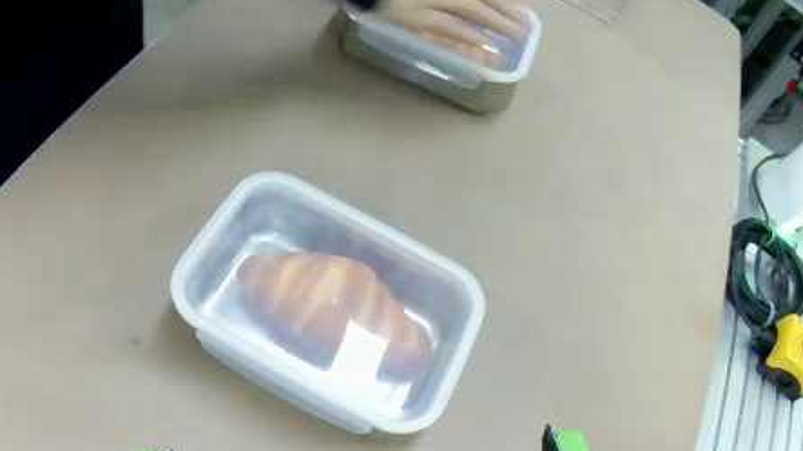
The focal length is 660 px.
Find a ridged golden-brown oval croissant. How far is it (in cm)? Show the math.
Pixel: (312, 292)
Edge pixels: (244, 287), (420, 328)
Size in pixels = √((420 - 244)² + (328 - 287)²) = 181 px
Actual size ≈ 13.1 cm
Depth = focal length × actual size / size in pixels = 660 × 13.1 / 181 = 47.8 cm
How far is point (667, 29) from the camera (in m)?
0.800
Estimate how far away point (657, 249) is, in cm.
59.0
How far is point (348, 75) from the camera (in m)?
0.610
